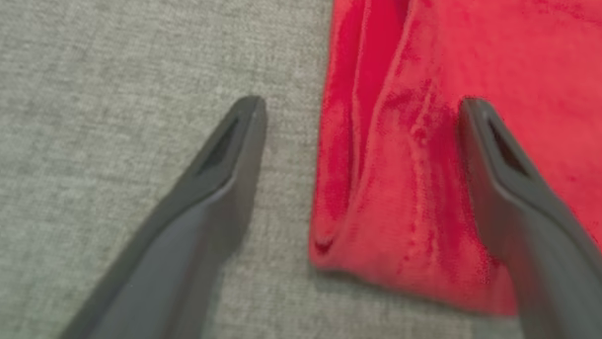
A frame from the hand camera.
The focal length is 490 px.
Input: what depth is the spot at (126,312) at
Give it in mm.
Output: Estimated at 67 mm.
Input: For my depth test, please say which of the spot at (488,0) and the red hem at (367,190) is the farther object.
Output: The spot at (488,0).
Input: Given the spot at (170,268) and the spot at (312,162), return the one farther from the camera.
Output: It would be the spot at (312,162).
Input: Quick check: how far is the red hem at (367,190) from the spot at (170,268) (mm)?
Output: ~38 mm
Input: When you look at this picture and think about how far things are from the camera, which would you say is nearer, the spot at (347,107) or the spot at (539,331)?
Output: It looks like the spot at (539,331) is nearer.
